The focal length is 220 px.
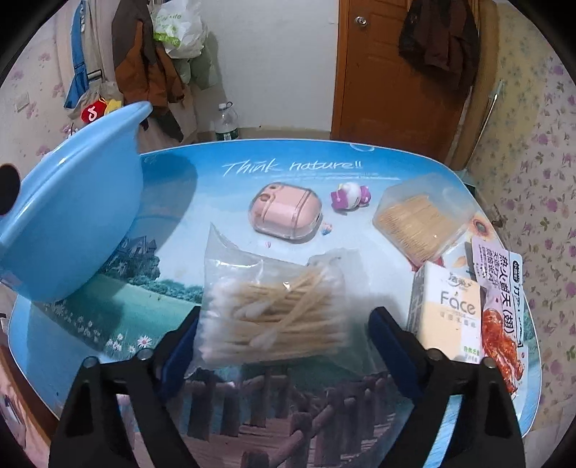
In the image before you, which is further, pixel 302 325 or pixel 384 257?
pixel 384 257

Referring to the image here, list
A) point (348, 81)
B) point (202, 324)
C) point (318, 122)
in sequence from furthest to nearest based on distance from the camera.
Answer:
point (318, 122)
point (348, 81)
point (202, 324)

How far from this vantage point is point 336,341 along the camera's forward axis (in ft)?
0.332

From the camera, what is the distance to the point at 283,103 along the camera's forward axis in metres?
1.243

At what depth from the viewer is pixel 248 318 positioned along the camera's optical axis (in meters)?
0.098

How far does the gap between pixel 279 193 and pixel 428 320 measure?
0.122 metres

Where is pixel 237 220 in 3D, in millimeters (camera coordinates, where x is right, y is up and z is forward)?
(-41, 21, 172)

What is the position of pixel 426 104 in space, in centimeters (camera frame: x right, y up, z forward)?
(90.4, 93.4, 100.1)

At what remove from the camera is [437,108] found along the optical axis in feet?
3.266

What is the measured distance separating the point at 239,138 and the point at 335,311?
1632mm

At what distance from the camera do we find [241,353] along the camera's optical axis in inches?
3.60

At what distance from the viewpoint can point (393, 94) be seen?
1.027 m

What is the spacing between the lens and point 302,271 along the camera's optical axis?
0.118 metres

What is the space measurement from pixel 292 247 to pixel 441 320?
0.108 meters

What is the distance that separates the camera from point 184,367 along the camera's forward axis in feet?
0.246

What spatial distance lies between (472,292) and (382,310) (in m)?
0.072

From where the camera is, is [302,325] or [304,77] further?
[304,77]

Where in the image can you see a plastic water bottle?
(226,124)
